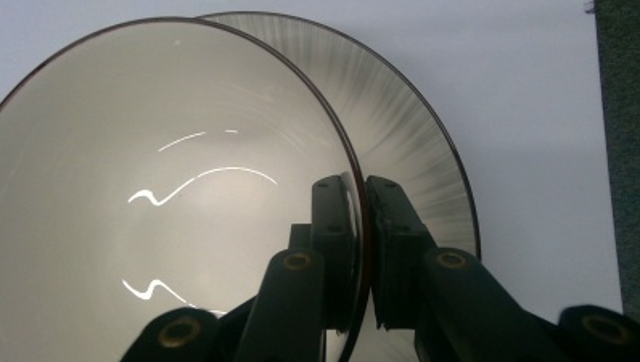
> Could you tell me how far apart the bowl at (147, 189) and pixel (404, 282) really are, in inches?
It comes to 4.3 inches.
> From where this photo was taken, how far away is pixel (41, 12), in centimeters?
That's 19.1 centimeters.
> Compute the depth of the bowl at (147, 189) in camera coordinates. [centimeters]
Somewhere near 13.9 centimeters.
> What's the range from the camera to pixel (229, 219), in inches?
About 5.5 inches from the camera.
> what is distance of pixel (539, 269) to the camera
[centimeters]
Roughly 13.5 centimeters.
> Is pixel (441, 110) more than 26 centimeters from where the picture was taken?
No.
